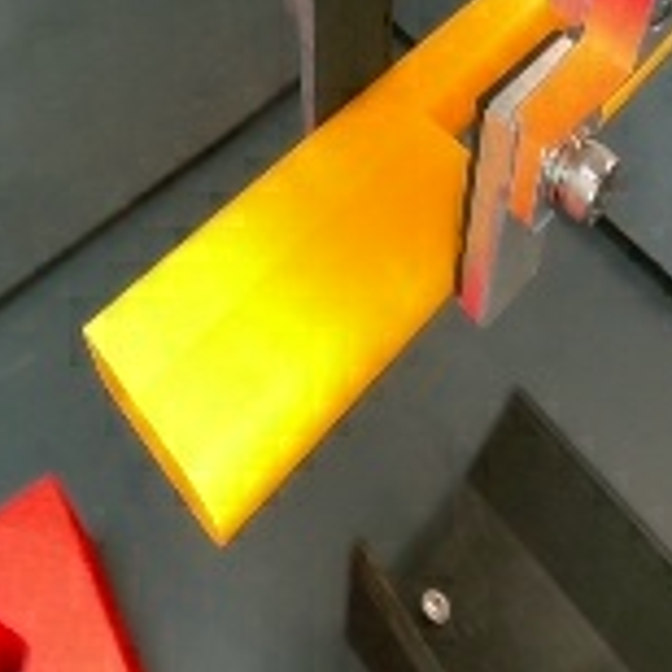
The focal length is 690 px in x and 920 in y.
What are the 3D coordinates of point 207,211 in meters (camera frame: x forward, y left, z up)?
(0.386, 0.071, 0.052)

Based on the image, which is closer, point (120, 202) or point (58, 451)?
point (58, 451)

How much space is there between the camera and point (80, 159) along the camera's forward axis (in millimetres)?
364

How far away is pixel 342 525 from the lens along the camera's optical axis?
0.31m

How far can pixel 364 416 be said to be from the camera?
33.3 centimetres

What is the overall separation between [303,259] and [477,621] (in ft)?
0.65

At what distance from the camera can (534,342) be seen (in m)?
0.35

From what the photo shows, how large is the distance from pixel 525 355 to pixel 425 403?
0.06m

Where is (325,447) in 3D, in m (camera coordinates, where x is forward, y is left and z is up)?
(0.326, 0.005, -0.040)

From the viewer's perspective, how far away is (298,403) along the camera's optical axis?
118 millimetres

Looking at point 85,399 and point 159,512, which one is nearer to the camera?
point 159,512

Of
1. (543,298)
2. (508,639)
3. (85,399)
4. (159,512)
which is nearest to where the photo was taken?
(508,639)

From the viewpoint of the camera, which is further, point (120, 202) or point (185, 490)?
point (120, 202)

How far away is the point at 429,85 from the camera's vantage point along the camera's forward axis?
154 mm

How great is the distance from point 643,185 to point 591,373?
0.293 ft

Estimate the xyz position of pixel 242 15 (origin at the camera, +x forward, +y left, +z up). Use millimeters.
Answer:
(401, 54, 141)

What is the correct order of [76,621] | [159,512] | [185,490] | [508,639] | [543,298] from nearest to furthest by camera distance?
[185,490] < [76,621] < [508,639] < [159,512] < [543,298]

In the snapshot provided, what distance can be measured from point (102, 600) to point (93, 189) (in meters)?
0.18

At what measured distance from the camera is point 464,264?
12.9cm

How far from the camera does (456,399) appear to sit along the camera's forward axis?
0.34 m

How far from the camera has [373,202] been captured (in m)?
0.14

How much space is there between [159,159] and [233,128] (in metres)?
0.05

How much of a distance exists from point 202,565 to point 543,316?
0.20m
